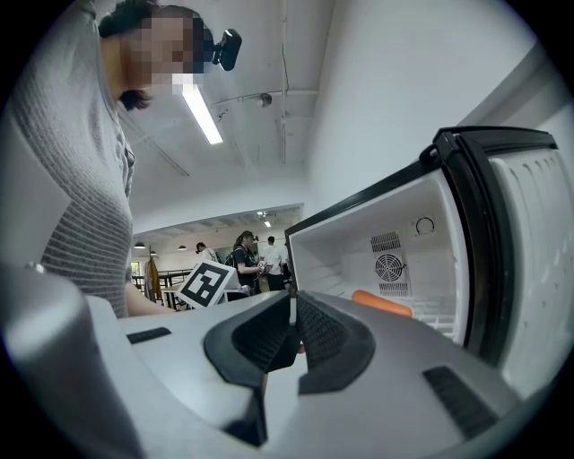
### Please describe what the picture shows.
A wide-angle view past dark gripper jaws shows an open white cooler with an orange item inside, a person in a grey top with a head-mounted device on the left, and several people in the background of a white room.

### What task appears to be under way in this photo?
Handling items at a small open refrigerator

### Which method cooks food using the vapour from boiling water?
Steaming

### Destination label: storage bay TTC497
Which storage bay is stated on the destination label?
The stated storage bay is TTC497.

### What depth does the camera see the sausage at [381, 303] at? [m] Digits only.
0.23

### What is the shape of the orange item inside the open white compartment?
It is elongated with a rounded end.

